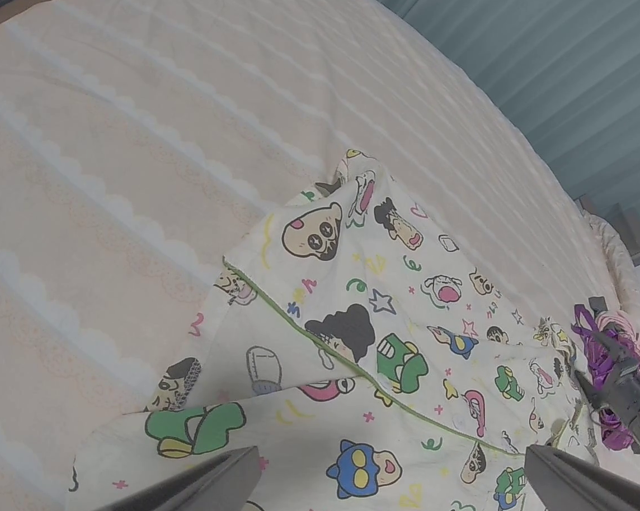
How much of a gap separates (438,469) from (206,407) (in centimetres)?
17.9

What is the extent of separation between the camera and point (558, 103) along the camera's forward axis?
0.993m

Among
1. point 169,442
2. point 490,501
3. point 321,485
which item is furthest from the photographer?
point 490,501

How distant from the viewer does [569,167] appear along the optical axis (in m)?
1.145

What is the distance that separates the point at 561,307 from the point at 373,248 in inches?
17.63

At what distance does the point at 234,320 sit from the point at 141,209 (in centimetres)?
10.2

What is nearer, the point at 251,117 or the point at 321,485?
the point at 321,485

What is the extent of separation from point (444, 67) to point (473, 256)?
0.775 meters

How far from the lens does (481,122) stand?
690mm

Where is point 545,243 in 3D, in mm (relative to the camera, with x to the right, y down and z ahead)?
(492, -45, 525)

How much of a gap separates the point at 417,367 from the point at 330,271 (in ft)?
0.341

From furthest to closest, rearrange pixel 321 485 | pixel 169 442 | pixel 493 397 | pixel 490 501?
1. pixel 493 397
2. pixel 490 501
3. pixel 321 485
4. pixel 169 442

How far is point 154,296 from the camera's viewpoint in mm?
172

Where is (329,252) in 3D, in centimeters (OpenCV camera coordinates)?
(0.7, -0.3, 21.5)

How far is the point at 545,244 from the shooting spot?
1.712ft

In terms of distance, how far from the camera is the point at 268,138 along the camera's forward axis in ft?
0.920

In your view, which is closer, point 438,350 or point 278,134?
point 438,350

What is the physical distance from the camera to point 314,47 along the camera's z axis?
42.5 cm

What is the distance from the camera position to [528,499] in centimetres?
18.4

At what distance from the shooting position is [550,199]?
2.411 ft

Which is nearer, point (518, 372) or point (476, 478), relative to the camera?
point (476, 478)

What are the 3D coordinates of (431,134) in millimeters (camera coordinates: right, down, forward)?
(180, -213, 463)

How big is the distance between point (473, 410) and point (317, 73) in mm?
457
